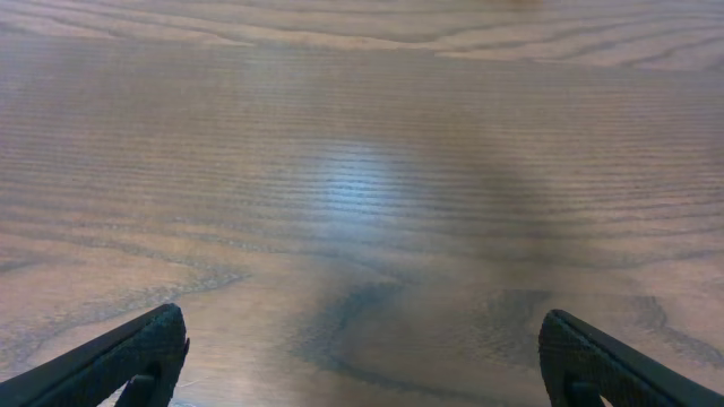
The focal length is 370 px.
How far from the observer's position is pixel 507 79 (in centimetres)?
26.9

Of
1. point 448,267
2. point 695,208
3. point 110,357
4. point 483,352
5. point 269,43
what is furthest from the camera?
point 269,43

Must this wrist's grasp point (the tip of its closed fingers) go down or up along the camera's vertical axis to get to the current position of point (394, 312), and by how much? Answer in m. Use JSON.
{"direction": "down", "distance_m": 0.021}

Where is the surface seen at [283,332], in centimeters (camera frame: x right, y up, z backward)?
(-3.7, -6.4, -17.8)

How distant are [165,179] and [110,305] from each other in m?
0.08

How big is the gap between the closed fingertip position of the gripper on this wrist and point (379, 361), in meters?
0.09

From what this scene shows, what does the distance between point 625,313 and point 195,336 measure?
0.22m

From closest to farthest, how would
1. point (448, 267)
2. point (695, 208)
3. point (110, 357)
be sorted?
point (110, 357) → point (448, 267) → point (695, 208)

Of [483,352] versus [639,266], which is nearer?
[483,352]

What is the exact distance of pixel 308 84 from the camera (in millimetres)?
261

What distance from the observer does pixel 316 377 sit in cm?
16.9

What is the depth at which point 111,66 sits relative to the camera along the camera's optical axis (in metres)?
0.27

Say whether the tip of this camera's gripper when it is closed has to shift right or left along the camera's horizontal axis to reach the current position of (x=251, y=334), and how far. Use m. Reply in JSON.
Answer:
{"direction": "left", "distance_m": 0.052}

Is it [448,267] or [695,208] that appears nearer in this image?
[448,267]

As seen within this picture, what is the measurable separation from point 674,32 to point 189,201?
0.40 meters

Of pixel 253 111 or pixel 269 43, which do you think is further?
pixel 269 43

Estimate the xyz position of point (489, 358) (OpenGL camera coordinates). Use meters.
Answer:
(0.063, -0.076, -0.176)

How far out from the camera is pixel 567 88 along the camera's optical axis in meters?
0.27

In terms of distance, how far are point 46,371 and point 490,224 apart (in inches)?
7.79

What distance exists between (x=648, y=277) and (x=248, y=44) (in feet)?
0.99

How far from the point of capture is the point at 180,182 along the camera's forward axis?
0.716 feet

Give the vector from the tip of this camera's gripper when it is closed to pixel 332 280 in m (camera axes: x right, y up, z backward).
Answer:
(-0.014, -0.006, -0.097)

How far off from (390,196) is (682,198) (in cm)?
18.0

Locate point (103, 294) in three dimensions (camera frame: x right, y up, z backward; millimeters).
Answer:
(-130, -47, -185)

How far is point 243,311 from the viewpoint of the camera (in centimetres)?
18.3

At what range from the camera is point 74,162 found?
0.22 meters

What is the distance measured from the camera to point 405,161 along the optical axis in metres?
0.23
